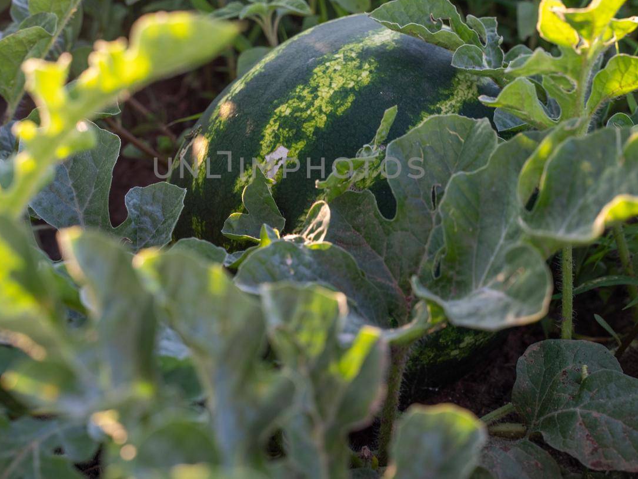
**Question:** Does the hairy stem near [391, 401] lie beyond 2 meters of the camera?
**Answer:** no

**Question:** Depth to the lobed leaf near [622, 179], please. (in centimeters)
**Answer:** Approximately 74.4 centimeters.

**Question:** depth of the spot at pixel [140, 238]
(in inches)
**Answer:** Estimated at 37.4 inches.

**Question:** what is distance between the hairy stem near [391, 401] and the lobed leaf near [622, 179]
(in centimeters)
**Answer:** 22.7 centimeters

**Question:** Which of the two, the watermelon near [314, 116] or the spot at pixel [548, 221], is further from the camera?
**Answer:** The watermelon near [314, 116].

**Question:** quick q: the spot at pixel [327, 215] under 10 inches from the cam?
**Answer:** no

